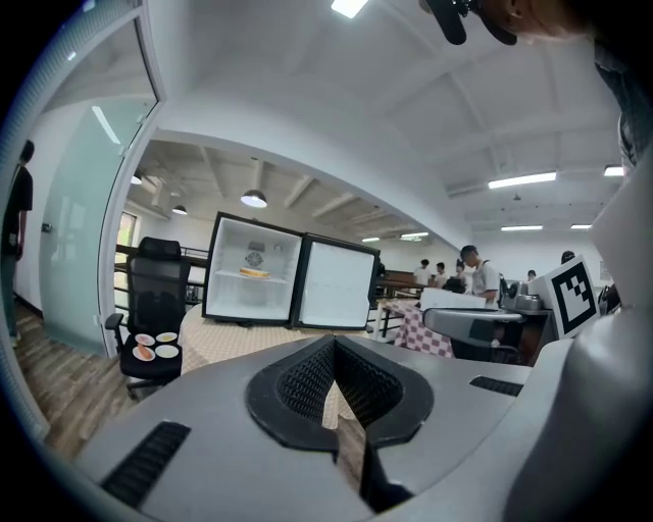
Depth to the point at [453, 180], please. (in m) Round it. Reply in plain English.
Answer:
The point at [453, 180] lies at roughly 2.9 m from the camera.
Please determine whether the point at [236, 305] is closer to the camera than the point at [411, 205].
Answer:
Yes
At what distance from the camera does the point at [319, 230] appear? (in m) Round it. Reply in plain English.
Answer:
From where the picture was taken, the point at [319, 230] is about 5.3 m away.
